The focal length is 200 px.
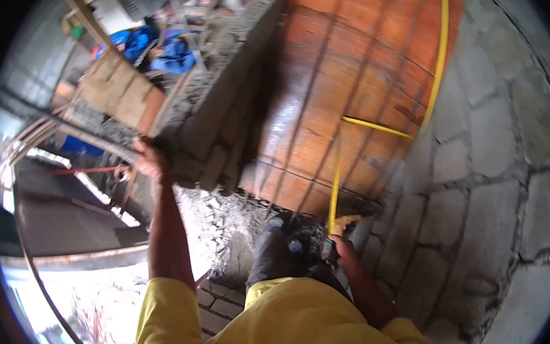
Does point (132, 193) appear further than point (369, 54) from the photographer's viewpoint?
Yes

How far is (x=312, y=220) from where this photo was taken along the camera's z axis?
131.8 centimetres

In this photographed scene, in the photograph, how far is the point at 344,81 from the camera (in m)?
0.802

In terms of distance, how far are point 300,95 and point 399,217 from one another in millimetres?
769

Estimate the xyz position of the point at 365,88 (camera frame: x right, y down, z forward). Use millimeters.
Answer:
(426, -403, 796)

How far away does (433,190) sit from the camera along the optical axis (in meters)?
0.581

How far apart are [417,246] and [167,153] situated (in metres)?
0.864

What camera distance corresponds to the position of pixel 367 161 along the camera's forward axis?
0.971 meters

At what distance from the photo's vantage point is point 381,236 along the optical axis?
834 millimetres

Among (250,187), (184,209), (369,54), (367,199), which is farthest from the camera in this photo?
(184,209)

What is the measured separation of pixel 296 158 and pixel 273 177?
0.585 ft

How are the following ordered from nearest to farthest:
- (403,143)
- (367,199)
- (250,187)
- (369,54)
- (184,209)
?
(369,54) < (403,143) < (367,199) < (250,187) < (184,209)

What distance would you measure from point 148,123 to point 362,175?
94.99 inches

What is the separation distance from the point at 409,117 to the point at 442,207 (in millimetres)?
518

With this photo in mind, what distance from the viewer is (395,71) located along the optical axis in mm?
703

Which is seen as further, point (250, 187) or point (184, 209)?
point (184, 209)

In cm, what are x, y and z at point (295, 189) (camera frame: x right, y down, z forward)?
(12.3, 10.5, 117.3)

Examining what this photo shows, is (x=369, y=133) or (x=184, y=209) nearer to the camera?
(x=369, y=133)

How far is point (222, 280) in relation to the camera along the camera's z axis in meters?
1.403

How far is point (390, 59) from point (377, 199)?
30.75 inches

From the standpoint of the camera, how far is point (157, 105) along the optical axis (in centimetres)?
194.4

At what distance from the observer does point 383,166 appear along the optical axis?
3.099 feet

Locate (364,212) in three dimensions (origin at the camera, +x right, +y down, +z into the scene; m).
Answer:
(0.562, 0.255, 1.118)
